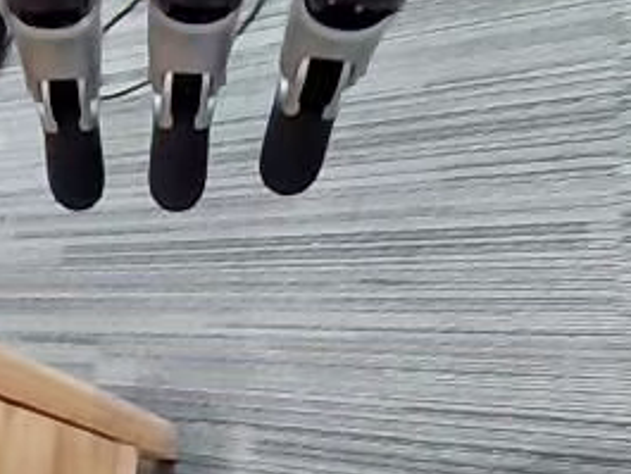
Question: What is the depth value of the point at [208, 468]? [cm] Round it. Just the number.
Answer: 65

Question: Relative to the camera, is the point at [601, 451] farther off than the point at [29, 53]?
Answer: yes

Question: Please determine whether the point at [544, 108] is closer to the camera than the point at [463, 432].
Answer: no

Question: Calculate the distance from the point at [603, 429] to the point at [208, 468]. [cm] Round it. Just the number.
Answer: 32

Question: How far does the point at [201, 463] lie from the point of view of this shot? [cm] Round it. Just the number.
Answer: 65

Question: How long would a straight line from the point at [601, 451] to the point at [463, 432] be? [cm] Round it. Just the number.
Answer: 10

